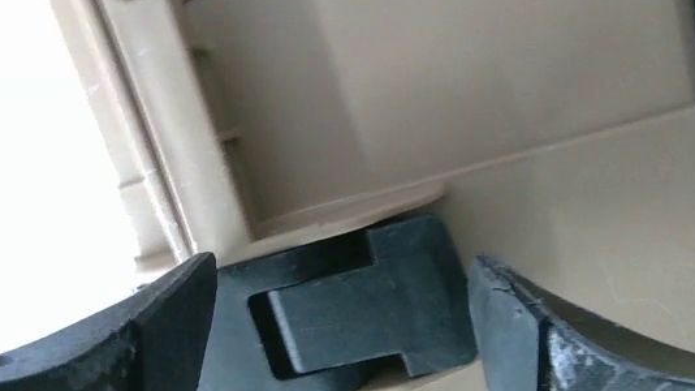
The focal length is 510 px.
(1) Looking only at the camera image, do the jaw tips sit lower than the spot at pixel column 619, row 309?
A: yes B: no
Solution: B
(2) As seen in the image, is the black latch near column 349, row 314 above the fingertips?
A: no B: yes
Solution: A
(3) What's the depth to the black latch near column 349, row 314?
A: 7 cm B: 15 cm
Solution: B
